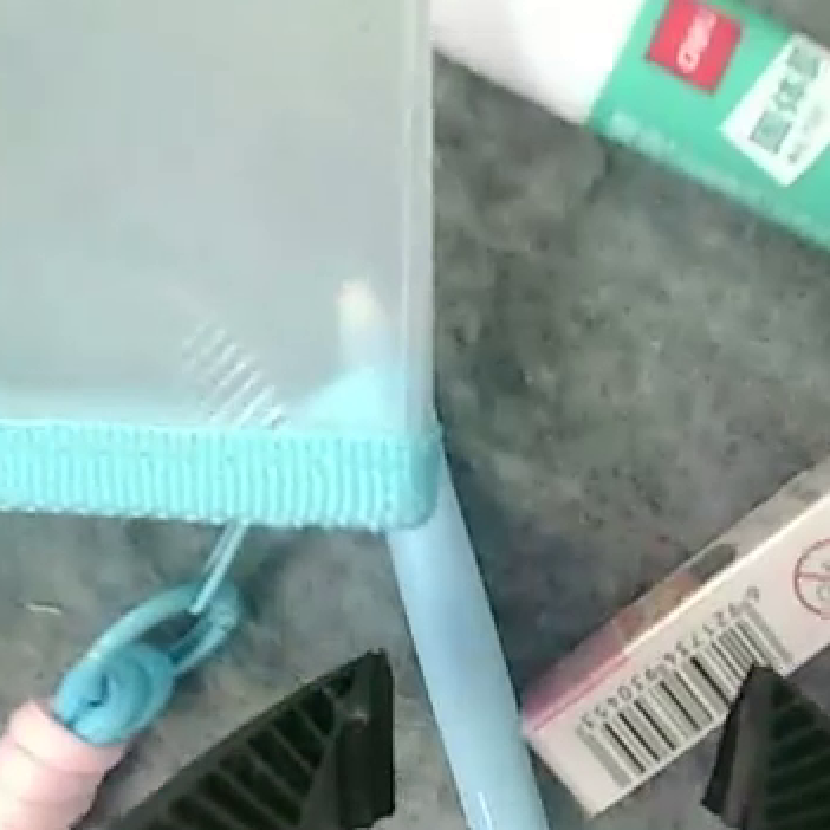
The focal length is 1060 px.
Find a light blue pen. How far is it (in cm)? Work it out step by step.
Pixel: (497, 786)
Edge pixels: (457, 793), (532, 772)
Apparent size = √((532 − 457)² + (793 − 772)²) = 78 px
Physical size ≈ 1.1 cm
Distance from the camera = focal length × physical size ÷ apparent size = 1060 × 1.1 ÷ 78 = 14.9 cm
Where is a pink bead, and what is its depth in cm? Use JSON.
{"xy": [15, 795], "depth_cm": 14.4}
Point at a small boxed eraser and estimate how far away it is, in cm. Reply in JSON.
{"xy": [738, 627], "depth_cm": 13.7}
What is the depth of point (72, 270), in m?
0.14
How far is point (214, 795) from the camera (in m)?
0.10
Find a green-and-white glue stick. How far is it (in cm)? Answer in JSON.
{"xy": [769, 135], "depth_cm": 12.7}
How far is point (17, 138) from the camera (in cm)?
14.1
